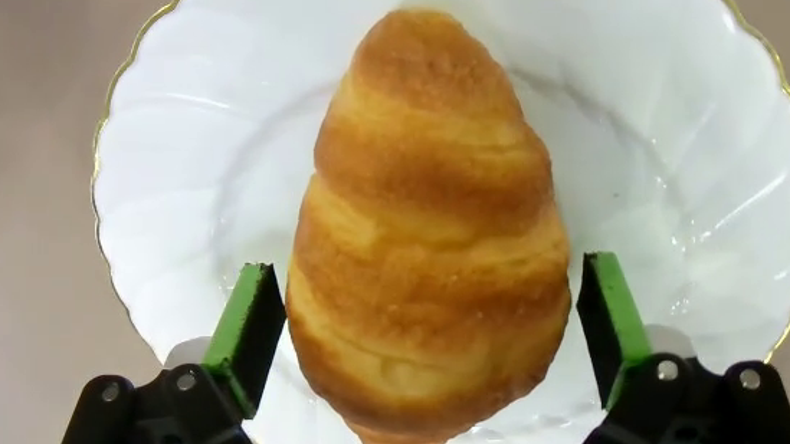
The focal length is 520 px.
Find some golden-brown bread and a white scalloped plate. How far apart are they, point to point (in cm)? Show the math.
Golden-brown bread: pixel (425, 239), depth ≈ 9.6 cm
White scalloped plate: pixel (677, 137), depth ≈ 11.1 cm
Gap across the image ≈ 6.2 cm
Depth gap = 11.1 - 9.6 = 1.5 cm
Distance = sqrt(gap across the image^2 + depth gap^2) = sqrt(6.2^2 + 1.5^2) = 6.4 cm
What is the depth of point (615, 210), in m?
0.124
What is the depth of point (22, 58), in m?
0.136
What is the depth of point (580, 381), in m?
0.155
